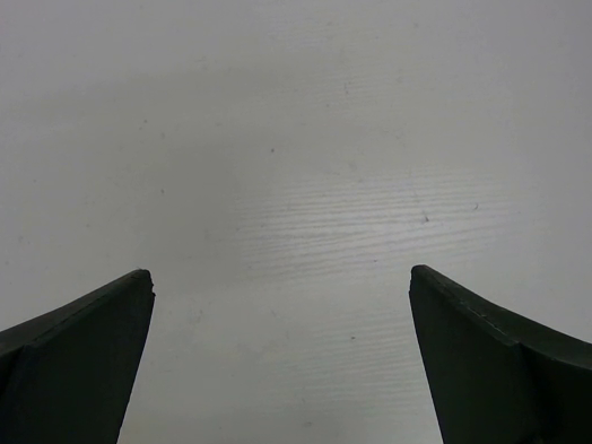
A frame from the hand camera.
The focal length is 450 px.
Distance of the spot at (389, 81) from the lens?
Along the camera's viewing axis, the spot at (389, 81) is 13.6 inches out.
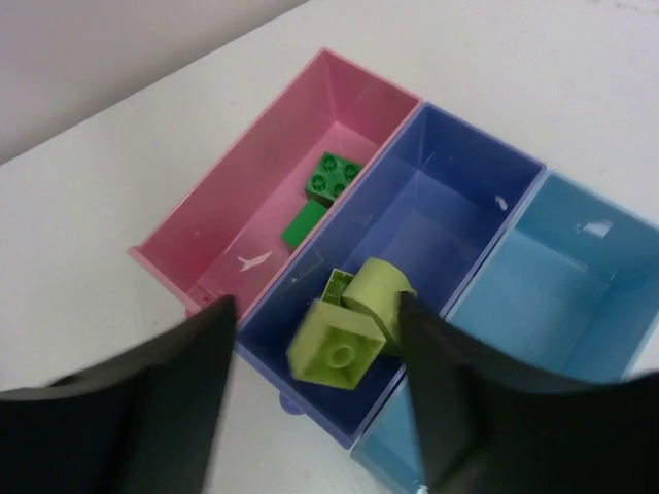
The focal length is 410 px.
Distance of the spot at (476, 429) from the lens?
Along the camera's viewing axis, the spot at (476, 429) is 2.7 inches out.
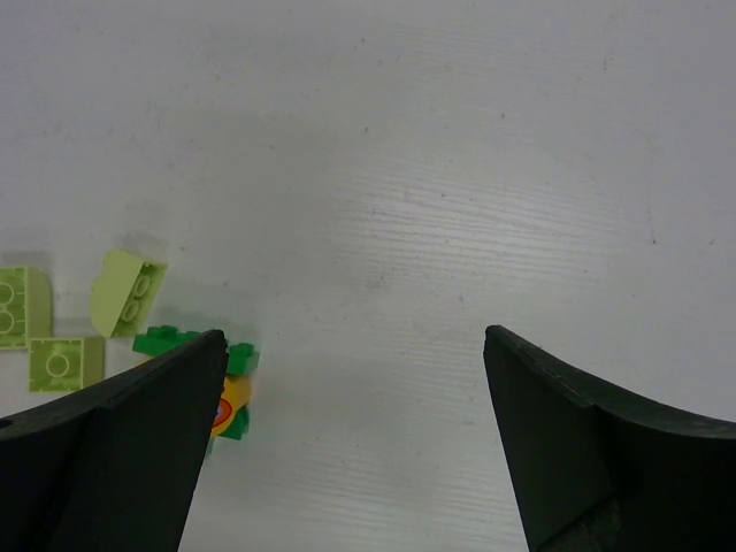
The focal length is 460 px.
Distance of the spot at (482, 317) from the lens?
Along the camera's viewing axis, the spot at (482, 317) is 11.0 inches out.
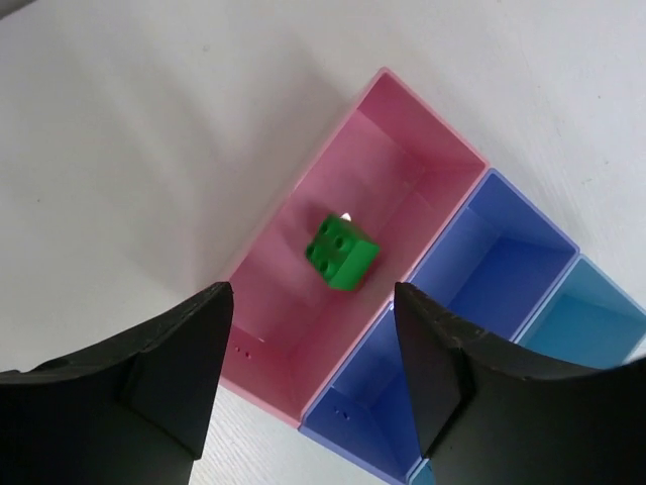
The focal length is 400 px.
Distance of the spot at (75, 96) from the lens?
Along the camera's viewing axis, the spot at (75, 96) is 8.8 inches out.
